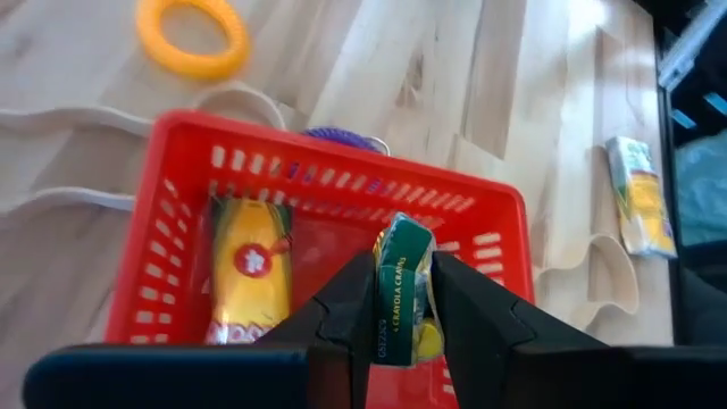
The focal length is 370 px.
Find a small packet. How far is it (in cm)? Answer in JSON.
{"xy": [251, 244], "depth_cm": 14.1}
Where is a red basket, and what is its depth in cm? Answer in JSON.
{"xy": [344, 185], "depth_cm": 15.6}
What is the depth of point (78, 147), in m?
0.15
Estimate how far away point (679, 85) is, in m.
0.48
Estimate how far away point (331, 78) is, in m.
0.21
